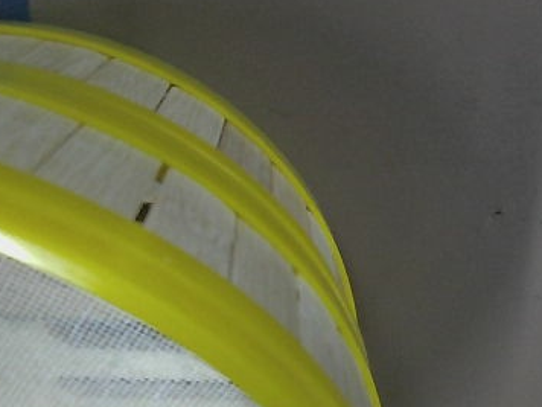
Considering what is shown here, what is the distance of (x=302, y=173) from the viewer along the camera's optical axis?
22.8 cm

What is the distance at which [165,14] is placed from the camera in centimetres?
21.2

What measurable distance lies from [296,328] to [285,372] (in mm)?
16

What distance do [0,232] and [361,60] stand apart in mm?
139

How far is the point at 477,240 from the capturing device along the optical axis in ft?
0.77

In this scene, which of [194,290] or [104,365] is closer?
[194,290]

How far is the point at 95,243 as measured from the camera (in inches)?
4.15

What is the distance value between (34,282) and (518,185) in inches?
6.10

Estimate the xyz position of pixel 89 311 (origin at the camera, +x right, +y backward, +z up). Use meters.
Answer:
(-0.038, -0.149, -0.023)

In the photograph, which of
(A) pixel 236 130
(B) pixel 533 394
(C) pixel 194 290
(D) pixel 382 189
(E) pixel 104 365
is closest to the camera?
(C) pixel 194 290

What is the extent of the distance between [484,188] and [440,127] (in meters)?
0.03

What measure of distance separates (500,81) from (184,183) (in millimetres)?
121

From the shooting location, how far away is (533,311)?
0.803 feet

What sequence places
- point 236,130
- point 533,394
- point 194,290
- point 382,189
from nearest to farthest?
point 194,290 → point 236,130 → point 382,189 → point 533,394

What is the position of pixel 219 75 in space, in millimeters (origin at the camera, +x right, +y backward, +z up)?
(-15, -218, 39)

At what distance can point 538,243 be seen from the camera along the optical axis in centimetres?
23.5

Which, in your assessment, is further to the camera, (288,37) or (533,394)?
(533,394)

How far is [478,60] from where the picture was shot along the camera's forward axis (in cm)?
21.4

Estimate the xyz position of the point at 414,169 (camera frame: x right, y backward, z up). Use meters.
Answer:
(0.047, -0.227, 0.011)

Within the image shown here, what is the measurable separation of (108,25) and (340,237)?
97 millimetres

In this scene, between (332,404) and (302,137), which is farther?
(302,137)

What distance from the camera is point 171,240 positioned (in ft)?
0.39

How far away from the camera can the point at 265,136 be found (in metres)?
0.22
